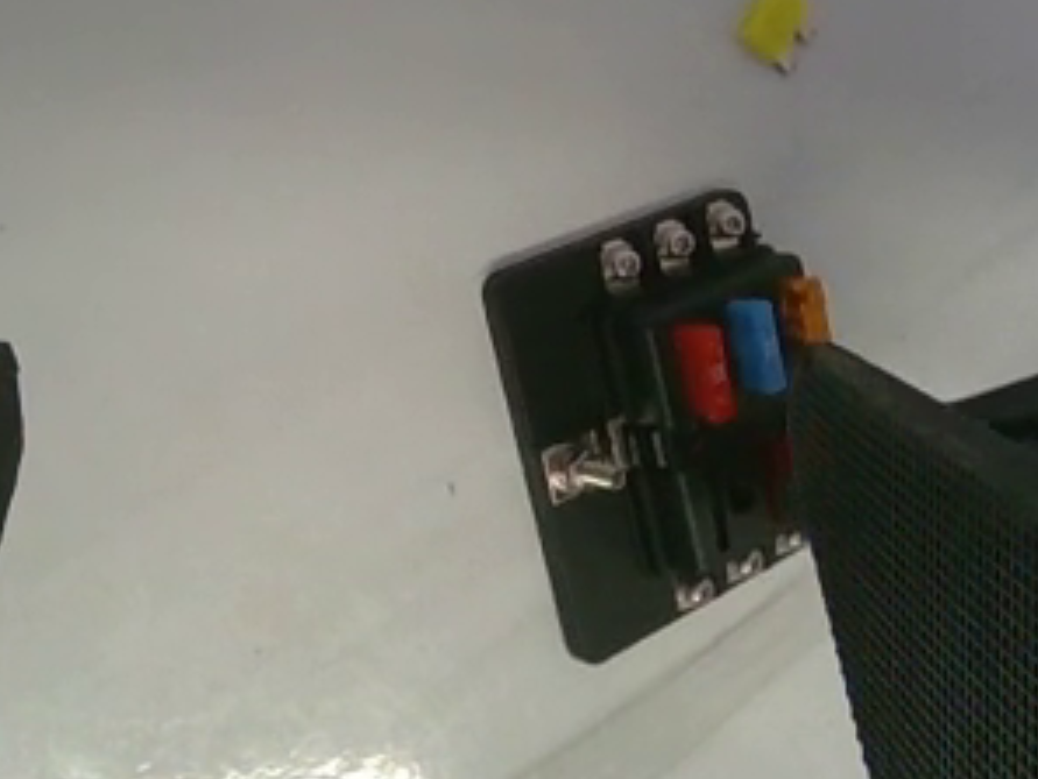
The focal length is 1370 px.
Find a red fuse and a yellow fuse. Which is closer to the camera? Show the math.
Red fuse: at (700, 351), depth ~ 27.3 cm
Yellow fuse: at (777, 26), depth ~ 31.7 cm
Depths: 27.3 < 31.7
Closer: red fuse
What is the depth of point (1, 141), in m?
0.230
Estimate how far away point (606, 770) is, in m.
0.293
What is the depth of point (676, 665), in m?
0.303
